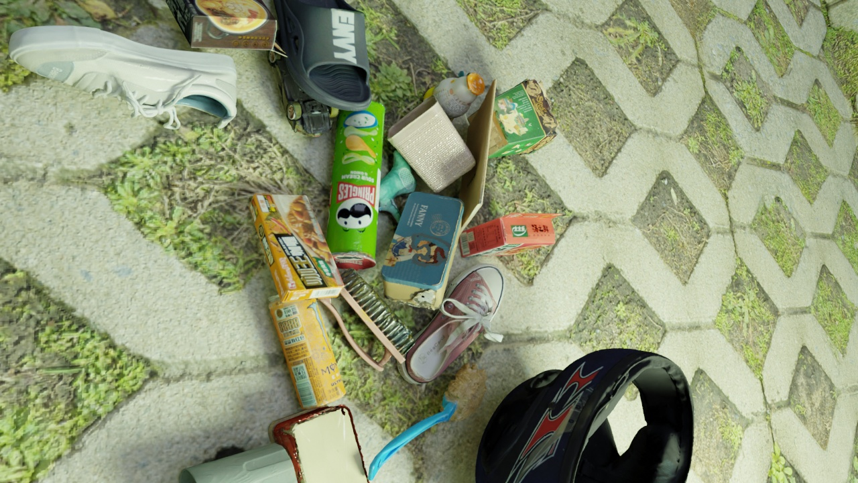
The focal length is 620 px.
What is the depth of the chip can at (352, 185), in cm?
85.1
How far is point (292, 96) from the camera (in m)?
0.827
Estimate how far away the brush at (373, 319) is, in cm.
82.1
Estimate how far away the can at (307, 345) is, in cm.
76.3
